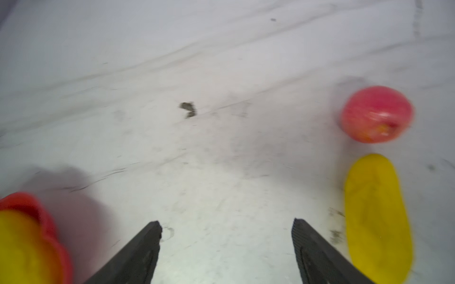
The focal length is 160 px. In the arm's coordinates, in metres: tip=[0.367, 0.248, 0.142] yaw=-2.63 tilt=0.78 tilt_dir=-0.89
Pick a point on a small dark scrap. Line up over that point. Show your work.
Small dark scrap: at (187, 105)
Where the gripper would land: (238, 207)
Offset right in the image ≈ -0.078 m
Offset up in the image ≈ 0.141 m
Image right, in the arm's axes = (cos(yaw), sin(yaw)) = (cos(-2.63), sin(-2.63)) = (-0.872, -0.490)
Image up, in the arm's axes = (-sin(yaw), cos(yaw)) = (0.490, -0.872)
Move = offset right * image right + offset up * image up = -0.078 * (-0.872, -0.490) + 0.141 * (0.490, -0.872) = (0.137, -0.085) m
New position = tip + move = (0.367, 0.248) + (0.137, -0.085) = (0.504, 0.163) m
Distance to move = sqrt(0.137^2 + (-0.085)^2) = 0.161 m
Lined up to begin with (within 0.02 m)? 0.161 >= 0.02, so no
